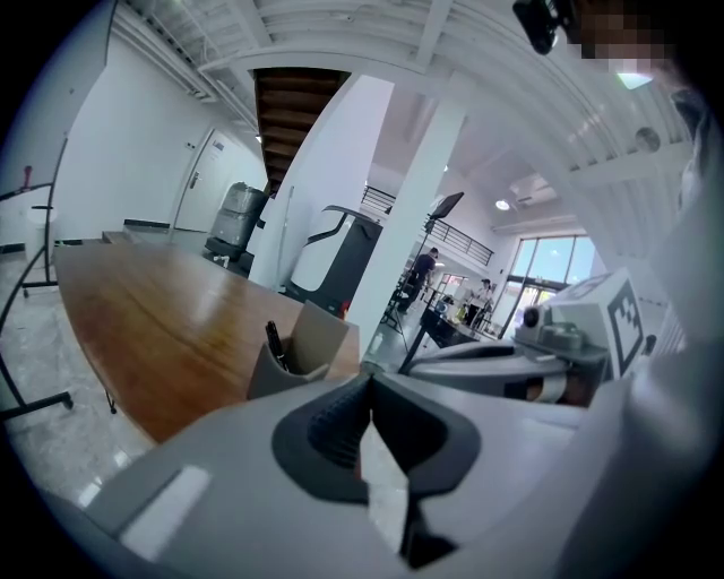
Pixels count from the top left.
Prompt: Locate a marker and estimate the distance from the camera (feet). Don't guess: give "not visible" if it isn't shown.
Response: [275, 346], 0.7 ft

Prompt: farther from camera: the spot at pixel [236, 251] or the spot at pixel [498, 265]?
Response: The spot at pixel [498, 265].

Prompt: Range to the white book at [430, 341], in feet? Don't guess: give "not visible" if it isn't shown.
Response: not visible

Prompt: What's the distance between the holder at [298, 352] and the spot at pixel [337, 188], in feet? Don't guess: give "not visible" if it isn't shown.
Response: Around 7.4 ft.

